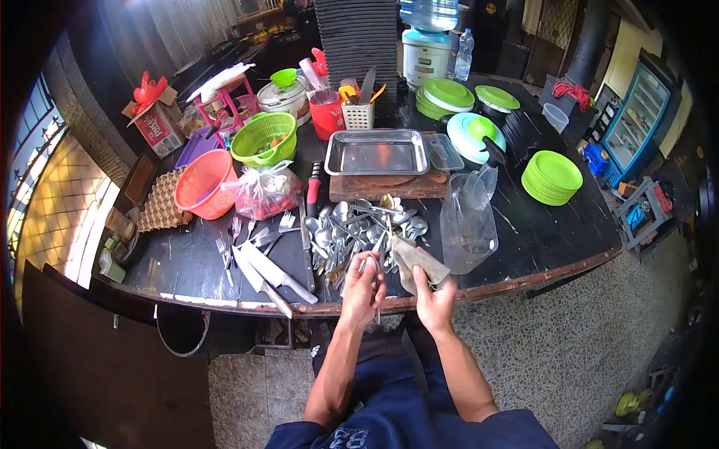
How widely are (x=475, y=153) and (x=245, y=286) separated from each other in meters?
0.842

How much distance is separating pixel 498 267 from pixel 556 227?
31.7 centimetres

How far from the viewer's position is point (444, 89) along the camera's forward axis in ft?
2.606

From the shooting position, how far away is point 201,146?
3.138 ft

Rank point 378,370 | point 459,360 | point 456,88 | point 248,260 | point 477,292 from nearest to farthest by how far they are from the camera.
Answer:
point 459,360, point 378,370, point 477,292, point 248,260, point 456,88

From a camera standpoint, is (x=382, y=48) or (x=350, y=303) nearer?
(x=350, y=303)

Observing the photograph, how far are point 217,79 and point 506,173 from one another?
110.1cm

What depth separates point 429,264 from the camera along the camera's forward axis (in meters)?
0.359

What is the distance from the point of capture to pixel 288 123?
2.551 feet

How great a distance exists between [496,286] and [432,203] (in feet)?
1.007

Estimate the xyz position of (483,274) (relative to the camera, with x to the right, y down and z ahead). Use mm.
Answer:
(326, 137, 542)

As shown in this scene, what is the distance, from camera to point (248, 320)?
3.497 feet

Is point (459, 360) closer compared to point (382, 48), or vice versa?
point (459, 360)

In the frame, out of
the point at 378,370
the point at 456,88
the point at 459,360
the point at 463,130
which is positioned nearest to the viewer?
the point at 459,360

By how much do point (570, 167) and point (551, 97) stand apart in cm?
225.2

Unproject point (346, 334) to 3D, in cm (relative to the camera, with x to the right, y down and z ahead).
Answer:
(-2.8, 20.1, 37.8)

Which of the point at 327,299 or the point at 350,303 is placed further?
the point at 327,299

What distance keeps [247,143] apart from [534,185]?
103.6 centimetres

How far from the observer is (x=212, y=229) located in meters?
0.675

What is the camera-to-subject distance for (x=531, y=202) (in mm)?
638

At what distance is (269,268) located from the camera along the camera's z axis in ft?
1.918

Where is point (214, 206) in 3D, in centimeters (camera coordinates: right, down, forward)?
(-48.1, -5.3, 63.7)

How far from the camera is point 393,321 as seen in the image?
1295 mm
